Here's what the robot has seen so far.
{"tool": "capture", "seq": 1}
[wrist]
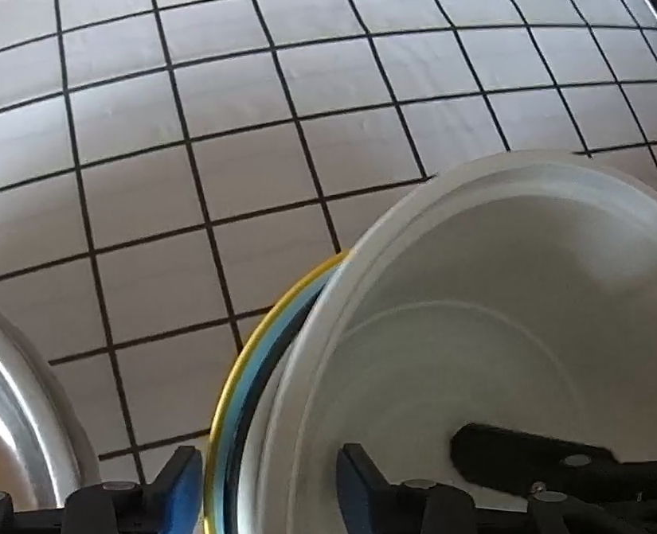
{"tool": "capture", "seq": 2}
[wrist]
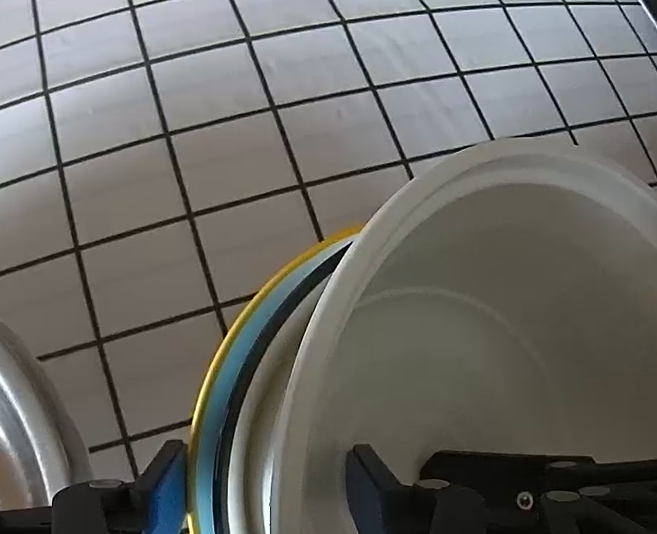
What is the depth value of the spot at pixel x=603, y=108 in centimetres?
29.2 centimetres
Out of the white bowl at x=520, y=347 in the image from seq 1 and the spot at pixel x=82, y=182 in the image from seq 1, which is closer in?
the white bowl at x=520, y=347 in the image from seq 1
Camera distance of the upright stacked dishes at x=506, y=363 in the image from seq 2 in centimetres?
17.1 centimetres
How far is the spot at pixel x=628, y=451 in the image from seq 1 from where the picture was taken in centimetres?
15.9 centimetres
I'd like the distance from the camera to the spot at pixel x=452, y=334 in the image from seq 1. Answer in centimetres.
16.8 centimetres
